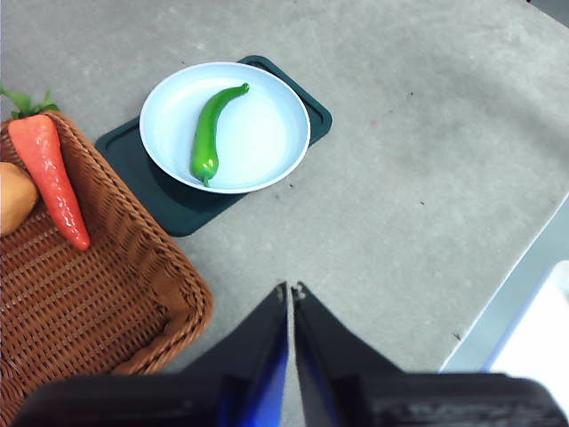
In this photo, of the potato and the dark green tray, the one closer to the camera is the potato.
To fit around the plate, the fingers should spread twenty centimetres.
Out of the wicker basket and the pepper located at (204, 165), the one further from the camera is the pepper.
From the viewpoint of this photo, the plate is fifty-two centimetres away.
